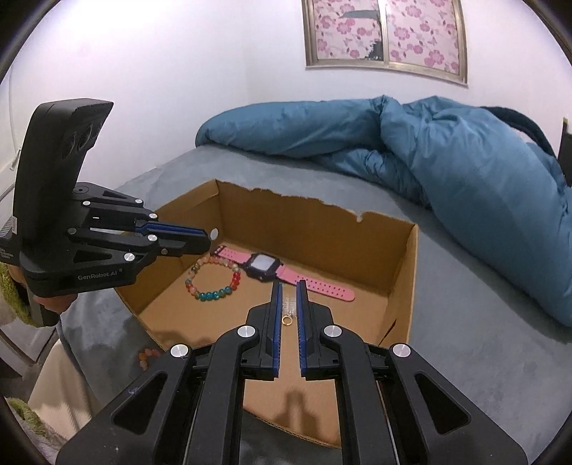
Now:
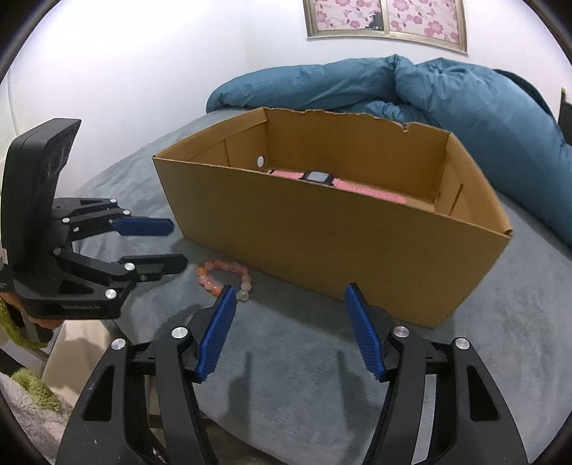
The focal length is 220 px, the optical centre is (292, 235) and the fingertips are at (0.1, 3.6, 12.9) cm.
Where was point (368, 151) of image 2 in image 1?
[317, 237]
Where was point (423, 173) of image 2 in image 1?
[379, 265]
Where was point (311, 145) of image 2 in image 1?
[261, 223]
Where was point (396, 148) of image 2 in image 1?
[350, 237]
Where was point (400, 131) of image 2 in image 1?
[353, 219]
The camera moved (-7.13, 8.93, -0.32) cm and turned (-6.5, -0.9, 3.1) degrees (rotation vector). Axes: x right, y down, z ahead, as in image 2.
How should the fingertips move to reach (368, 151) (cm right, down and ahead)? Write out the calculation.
Same point in image 1: (317, 237)
Lens distortion: too large to triangulate
Estimated depth ≈ 28.5 cm
Right of the camera ≈ 10.8 cm
Down from the camera ≈ -12.1 cm
From the fingertips = (right, down, depth) - fingertips = (10.8, -12.1, 28.5) - (0.1, 3.6, 12.9) = (10.7, -15.7, 15.6) cm
Is that point where the fingertips would close? no
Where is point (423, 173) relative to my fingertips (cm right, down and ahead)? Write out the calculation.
Same point in image 1: (379, 265)
Lens distortion: too large to triangulate
Estimated depth ≈ 26.1 cm
Right of the camera ≈ 18.5 cm
Down from the camera ≈ -8.8 cm
From the fingertips = (right, down, depth) - fingertips = (18.5, -8.8, 26.1) - (0.1, 3.6, 12.9) = (18.4, -12.4, 13.2) cm
Is that point where the fingertips would close? no
